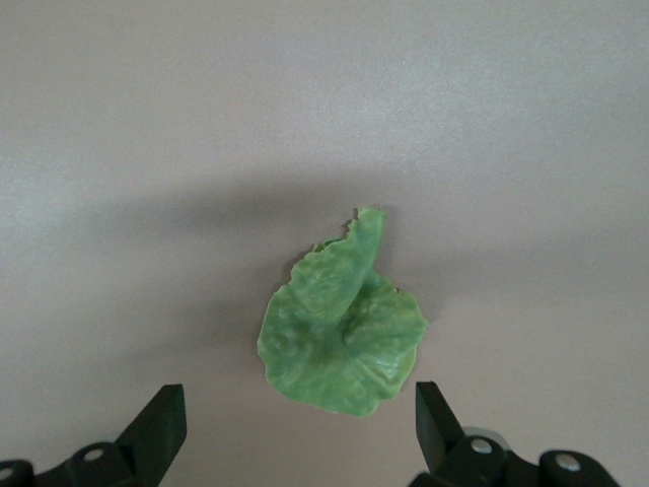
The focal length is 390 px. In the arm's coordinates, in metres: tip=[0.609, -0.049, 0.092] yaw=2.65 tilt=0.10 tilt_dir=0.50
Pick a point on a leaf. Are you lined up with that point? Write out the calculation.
Leaf: at (344, 329)
Where the gripper would land: (315, 314)
Gap right in the image ~ 0.018 m
Gap up in the image ~ -0.015 m
Image right, in the arm's axes = (cos(yaw), sin(yaw)) = (cos(2.65), sin(2.65)) = (-0.882, 0.472)
Image up, in the arm's axes = (-sin(yaw), cos(yaw)) = (-0.472, -0.882)
Move = gap right * image right + gap up * image up = 0.018 * (-0.882, 0.472) + (-0.015) * (-0.472, -0.882) = (-0.009, 0.022) m
Target = tip + move = (0.609, -0.049) + (-0.009, 0.022) = (0.600, -0.027) m
Length of the move = sqrt((-0.009)**2 + 0.022**2) = 0.024 m
Lined up (within 0.02 m)? 0.024 >= 0.02, so no
